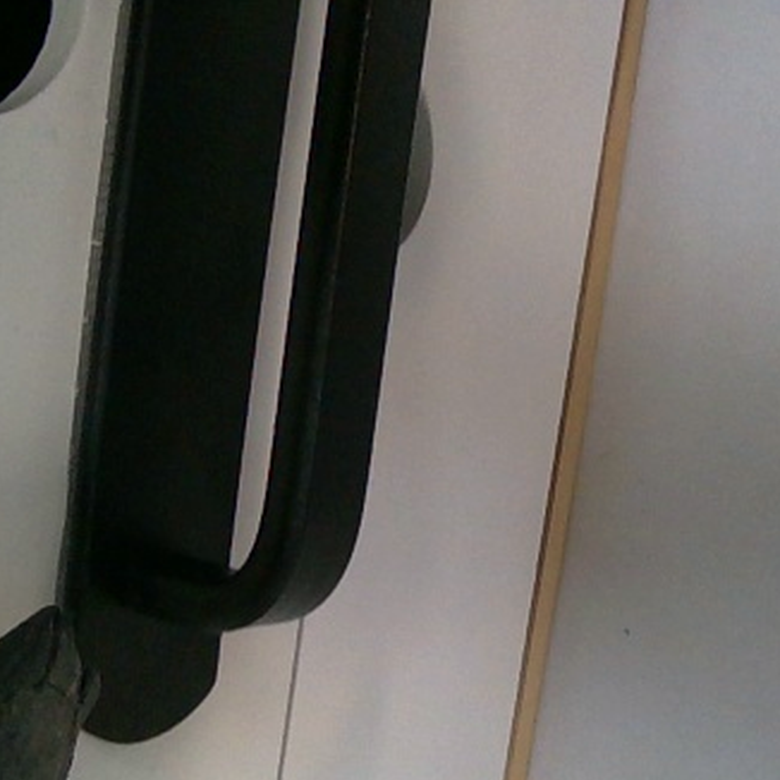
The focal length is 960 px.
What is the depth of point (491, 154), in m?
0.209
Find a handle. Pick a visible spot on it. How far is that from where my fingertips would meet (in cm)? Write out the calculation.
Where the fingertips would meet: at (456, 669), depth ~ 10.2 cm
Handle: at (151, 587), depth ~ 13.0 cm
Ahead = object depth - fingertip depth = 13.0 - 10.2 = 2.8 cm
Right of the fingertips ~ -3.9 cm
Down from the fingertips ~ -0.5 cm
Distance = sqrt(ahead**2 + right**2 + down**2) = sqrt(2.8**2 + (-3.9)**2 + (-0.5)**2) = 4.8 cm
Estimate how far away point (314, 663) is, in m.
0.180
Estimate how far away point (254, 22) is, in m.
0.132
